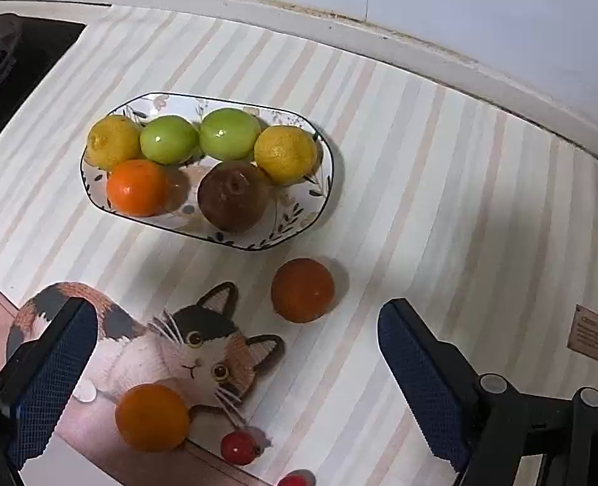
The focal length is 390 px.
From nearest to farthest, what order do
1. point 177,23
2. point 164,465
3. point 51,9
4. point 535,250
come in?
point 164,465, point 535,250, point 177,23, point 51,9

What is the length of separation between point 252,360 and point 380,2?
0.405 m

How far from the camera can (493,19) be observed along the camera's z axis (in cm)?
33.5

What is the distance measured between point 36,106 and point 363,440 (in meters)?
0.591

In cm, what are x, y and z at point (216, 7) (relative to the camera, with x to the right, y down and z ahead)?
(-10.7, -32.8, 46.7)

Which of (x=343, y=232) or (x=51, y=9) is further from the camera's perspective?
(x=51, y=9)

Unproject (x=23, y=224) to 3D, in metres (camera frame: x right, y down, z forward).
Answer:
(-0.333, -0.014, 0.390)

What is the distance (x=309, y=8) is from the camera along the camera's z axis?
1.410ft

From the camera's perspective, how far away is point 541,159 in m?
0.405

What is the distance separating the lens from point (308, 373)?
13.42 inches

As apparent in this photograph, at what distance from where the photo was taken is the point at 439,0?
0.346 m

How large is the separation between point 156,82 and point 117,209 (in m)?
0.205

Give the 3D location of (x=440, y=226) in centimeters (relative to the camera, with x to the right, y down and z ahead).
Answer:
(14.6, -1.3, 38.3)

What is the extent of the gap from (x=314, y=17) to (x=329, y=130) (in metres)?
0.153

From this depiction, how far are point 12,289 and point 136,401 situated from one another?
0.728 feet

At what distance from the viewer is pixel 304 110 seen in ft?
1.414

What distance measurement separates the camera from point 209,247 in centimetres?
38.0

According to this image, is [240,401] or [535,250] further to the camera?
[535,250]

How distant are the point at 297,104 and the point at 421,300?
0.841 feet

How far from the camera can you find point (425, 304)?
35.9 centimetres

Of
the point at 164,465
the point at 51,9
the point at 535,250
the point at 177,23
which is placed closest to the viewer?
the point at 164,465

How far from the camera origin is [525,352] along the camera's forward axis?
13.36 inches

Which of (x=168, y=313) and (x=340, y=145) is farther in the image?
(x=340, y=145)
